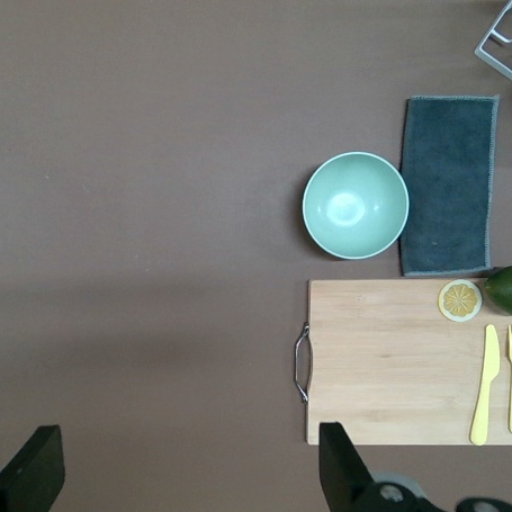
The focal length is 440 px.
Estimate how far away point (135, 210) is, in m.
0.601
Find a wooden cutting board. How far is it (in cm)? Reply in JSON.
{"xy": [396, 368], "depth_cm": 60.4}
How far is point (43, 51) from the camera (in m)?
0.583
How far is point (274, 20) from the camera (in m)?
0.574
